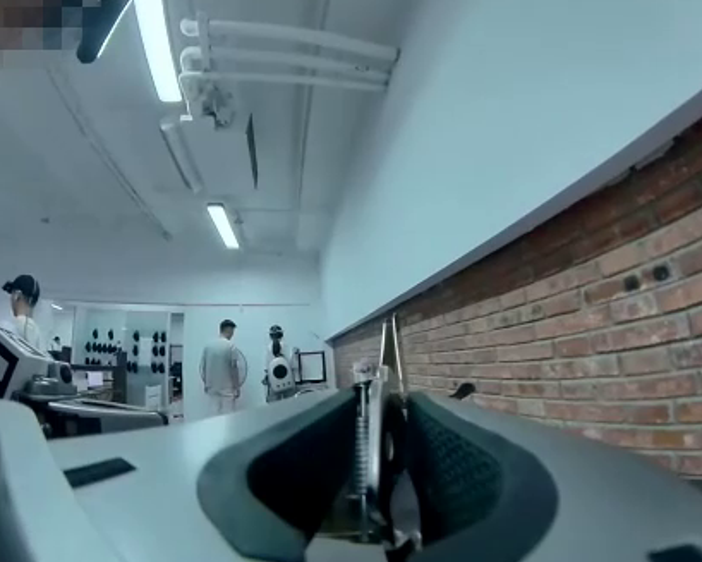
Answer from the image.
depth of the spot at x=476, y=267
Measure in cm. 90.2
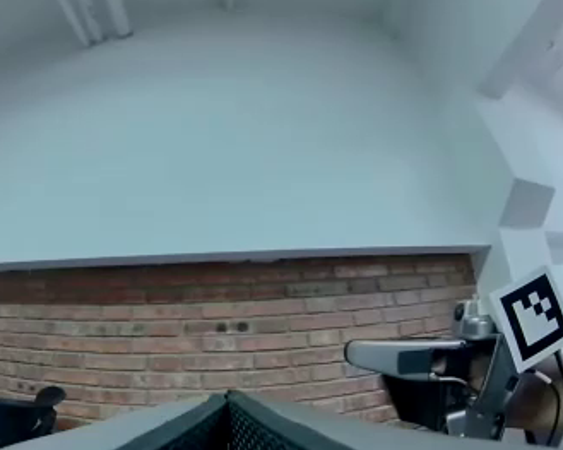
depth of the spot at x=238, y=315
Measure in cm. 81.3
